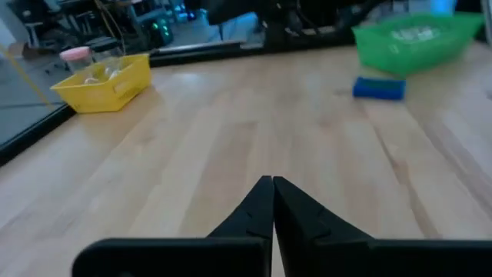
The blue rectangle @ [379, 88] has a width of 1.1 in.
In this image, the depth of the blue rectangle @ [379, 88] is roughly 12.8 in.
